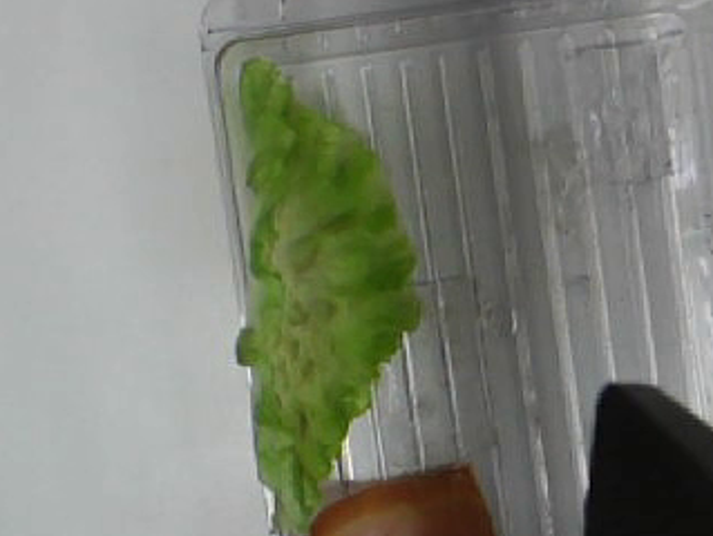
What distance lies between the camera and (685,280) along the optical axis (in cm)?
31.2

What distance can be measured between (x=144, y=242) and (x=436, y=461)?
0.103 metres

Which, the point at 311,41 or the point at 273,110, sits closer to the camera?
the point at 273,110

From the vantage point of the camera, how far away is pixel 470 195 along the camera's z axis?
0.309 metres

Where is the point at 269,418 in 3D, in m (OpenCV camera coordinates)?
(-0.020, 0.034, 0.251)

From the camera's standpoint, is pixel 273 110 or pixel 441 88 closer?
pixel 273 110

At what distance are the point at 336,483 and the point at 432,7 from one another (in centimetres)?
13.6

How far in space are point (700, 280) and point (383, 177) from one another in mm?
91

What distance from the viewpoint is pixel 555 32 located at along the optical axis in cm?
30.4

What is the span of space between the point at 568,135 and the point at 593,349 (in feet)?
0.196

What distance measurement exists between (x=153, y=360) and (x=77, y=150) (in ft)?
0.209

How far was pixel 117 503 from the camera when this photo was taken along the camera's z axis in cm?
31.9

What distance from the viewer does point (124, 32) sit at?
30.2cm

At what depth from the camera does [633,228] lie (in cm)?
31.0

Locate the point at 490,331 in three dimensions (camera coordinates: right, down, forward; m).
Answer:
(0.037, 0.017, 0.314)

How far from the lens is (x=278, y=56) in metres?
0.304

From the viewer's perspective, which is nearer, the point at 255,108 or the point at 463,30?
the point at 255,108

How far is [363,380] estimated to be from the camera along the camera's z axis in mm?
311

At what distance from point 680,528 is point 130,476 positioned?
23.8 centimetres

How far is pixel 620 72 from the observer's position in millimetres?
305

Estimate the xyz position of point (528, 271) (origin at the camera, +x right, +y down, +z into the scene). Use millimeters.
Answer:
(48, 1, 312)
